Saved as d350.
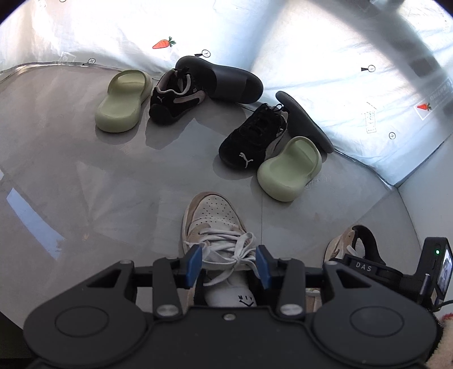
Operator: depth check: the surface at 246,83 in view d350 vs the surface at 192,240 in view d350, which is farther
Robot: The surface at 246,83 in view d350.
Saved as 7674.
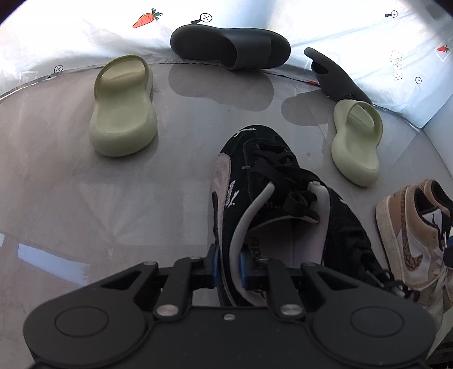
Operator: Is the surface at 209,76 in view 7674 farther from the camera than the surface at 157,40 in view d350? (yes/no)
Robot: No.
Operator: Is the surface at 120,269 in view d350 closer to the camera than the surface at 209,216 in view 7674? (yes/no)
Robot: Yes.
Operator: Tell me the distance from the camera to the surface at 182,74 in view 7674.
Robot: 38.2 centimetres.
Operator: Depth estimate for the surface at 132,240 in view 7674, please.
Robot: 19.5 centimetres.
